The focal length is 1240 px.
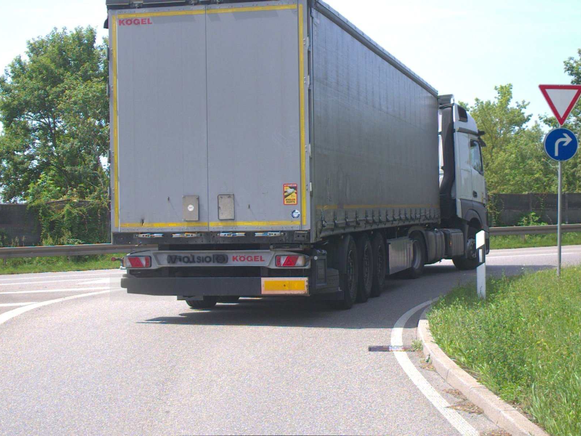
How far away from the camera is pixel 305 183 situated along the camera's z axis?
47.4ft

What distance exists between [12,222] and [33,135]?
13674 millimetres

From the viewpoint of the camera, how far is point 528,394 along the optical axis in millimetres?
8676

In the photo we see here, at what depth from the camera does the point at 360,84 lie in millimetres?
17104

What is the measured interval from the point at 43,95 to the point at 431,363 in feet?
132

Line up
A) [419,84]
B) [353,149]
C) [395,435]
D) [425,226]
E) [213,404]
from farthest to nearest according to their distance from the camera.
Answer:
[425,226] > [419,84] > [353,149] > [213,404] > [395,435]

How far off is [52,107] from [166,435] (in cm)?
4353

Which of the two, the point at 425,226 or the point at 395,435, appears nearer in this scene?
the point at 395,435

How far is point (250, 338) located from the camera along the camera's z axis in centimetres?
1387

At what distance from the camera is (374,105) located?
1831cm

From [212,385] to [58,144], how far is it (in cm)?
4002

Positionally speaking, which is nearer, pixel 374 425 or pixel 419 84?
pixel 374 425

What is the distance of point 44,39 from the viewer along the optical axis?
50.9 meters

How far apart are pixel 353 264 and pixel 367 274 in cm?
118

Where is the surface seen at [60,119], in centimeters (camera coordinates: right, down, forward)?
(-942, -400, 5087)

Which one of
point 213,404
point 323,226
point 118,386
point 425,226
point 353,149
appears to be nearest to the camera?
point 213,404

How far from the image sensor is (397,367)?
11.4 m

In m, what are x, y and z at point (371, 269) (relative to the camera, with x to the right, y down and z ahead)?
(1.19, 0.75, 18.40)

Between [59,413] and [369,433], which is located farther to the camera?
[59,413]

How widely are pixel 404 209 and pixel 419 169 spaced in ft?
6.77

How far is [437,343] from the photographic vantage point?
40.8 ft

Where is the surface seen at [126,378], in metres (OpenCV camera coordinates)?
(-1.40, 1.36, 10.68)

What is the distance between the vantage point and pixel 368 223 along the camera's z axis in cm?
1735
